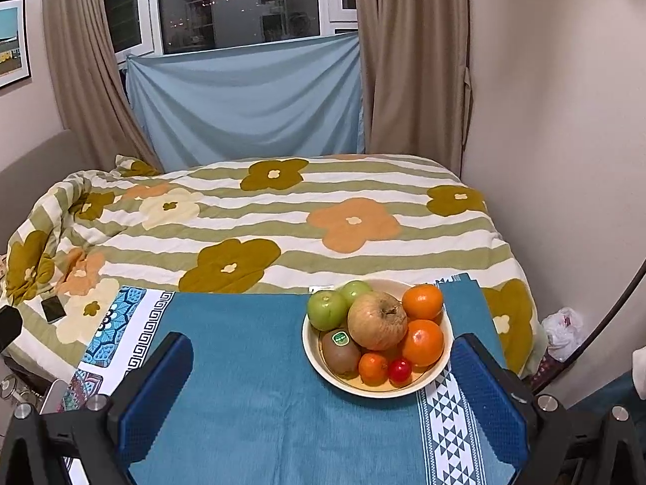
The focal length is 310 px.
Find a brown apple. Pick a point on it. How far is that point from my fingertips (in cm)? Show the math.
Where the fingertips would meet: at (321, 335), depth ≈ 12.9 cm
Brown apple: at (376, 321), depth ≈ 33.3 cm
Forward = object depth - fingertip depth = 33.3 - 12.9 = 20.4 cm
Right of the fingertips ≈ 6.3 cm
Down from the fingertips ≈ 4.2 cm
Distance = √(forward² + right² + down²) = √(20.4² + 6.3² + 4.2²) = 21.8 cm
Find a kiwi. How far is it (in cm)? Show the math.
Position in the image: (338, 351)
Opposite edges: (323, 360), (358, 348)
Apparent span = √((358 - 323)² + (360 - 348)²) = 37 px
True span ≈ 4.6 cm
Distance from the camera = focal length × true span / apparent span = 310 × 4.6 / 37 = 38.5 cm
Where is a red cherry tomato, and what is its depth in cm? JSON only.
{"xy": [400, 368], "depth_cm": 34.0}
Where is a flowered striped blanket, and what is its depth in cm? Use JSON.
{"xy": [292, 229], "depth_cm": 94.9}
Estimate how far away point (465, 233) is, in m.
0.854
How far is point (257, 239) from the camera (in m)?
0.919
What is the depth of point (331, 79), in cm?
139.7
